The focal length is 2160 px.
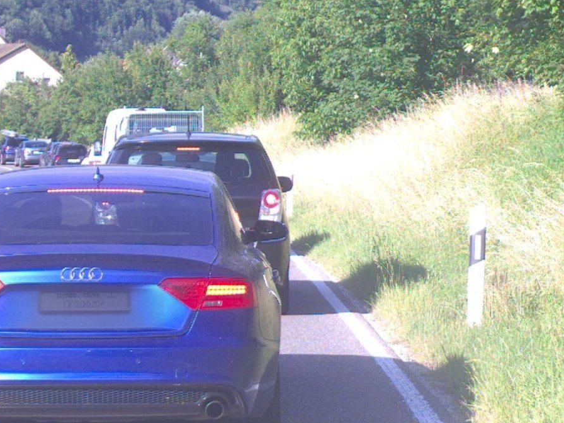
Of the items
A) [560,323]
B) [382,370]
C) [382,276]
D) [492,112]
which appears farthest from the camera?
[492,112]

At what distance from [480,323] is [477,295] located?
98 cm

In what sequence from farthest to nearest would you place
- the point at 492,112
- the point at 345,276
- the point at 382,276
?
1. the point at 492,112
2. the point at 345,276
3. the point at 382,276

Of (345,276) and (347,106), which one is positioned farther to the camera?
(347,106)

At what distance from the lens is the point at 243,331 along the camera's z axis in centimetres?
971

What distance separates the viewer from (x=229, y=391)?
9.63 meters

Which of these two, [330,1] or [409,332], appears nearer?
[409,332]

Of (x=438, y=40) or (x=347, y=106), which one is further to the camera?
(x=347, y=106)

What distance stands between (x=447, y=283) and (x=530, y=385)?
323 inches

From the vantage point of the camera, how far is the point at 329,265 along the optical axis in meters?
26.9

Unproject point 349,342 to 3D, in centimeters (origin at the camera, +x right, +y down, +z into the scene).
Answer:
(52, 100, 1667)

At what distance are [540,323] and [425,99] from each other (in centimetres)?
4868

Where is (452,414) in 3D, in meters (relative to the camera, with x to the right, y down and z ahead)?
(0.96, 1.14, 12.23)

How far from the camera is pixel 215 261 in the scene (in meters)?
9.75

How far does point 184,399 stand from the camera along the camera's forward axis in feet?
31.5

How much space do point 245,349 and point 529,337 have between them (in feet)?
18.1

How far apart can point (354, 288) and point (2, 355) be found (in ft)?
44.4

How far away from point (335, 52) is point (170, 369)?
61626 mm

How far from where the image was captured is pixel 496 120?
50.7 m

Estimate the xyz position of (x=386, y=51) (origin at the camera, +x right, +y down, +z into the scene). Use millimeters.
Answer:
(3097, -4671, 63542)

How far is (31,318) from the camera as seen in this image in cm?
935

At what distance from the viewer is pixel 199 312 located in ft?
32.0

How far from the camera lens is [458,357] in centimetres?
1488
